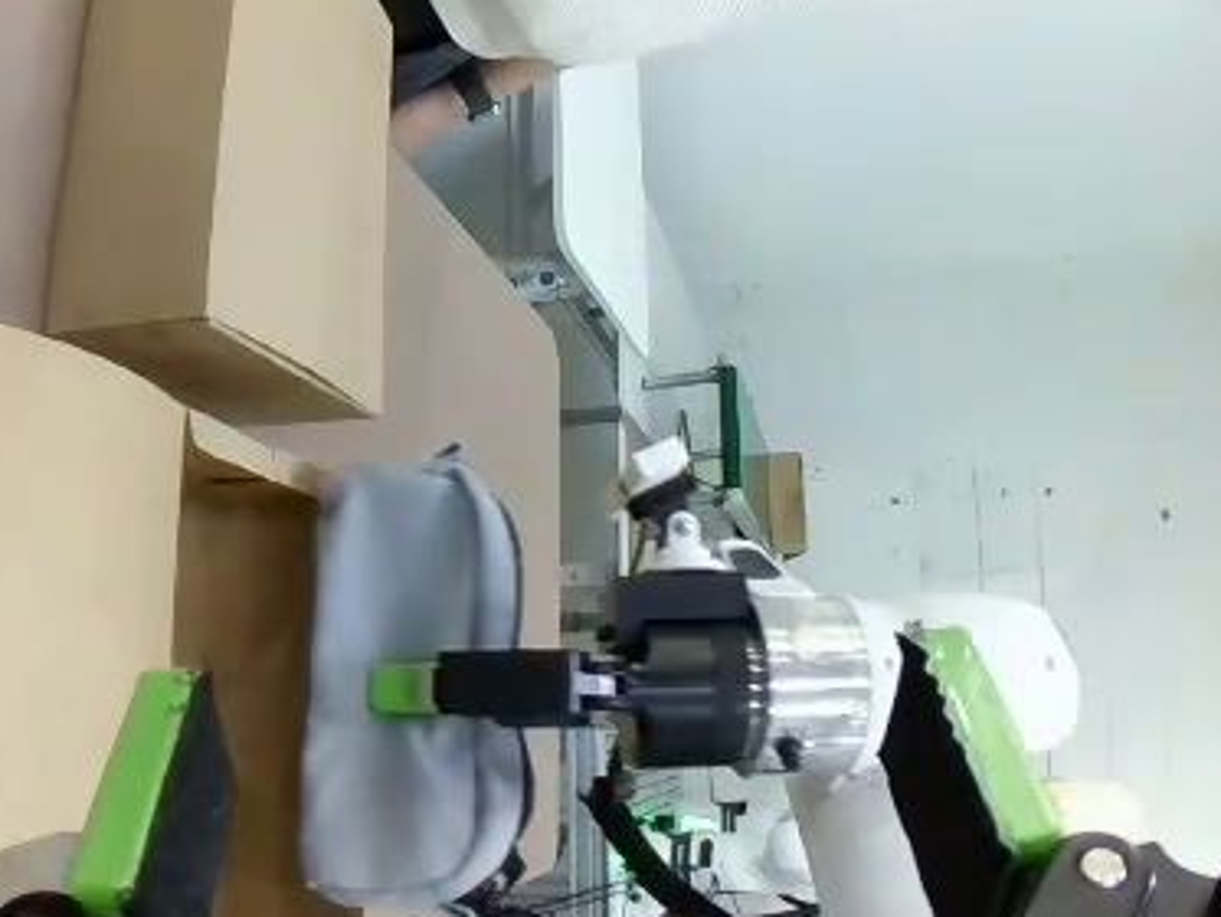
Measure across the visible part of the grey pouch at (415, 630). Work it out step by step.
Physical size ≈ 19.8 cm
Edges: (415, 466), (415, 905)
Size in pixels = 905 - 466 = 439 px
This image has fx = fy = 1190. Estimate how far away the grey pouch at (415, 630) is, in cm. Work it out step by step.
Distance = focal length * physical size / size in pixels = 1190 * 19.8 / 439 = 53.7 cm
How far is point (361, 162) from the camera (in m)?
0.616
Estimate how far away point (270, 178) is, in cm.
51.5
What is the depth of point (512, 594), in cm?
53.5
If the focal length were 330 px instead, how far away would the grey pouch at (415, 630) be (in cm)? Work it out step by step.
Distance = focal length * physical size / size in pixels = 330 * 19.8 / 439 = 14.9 cm
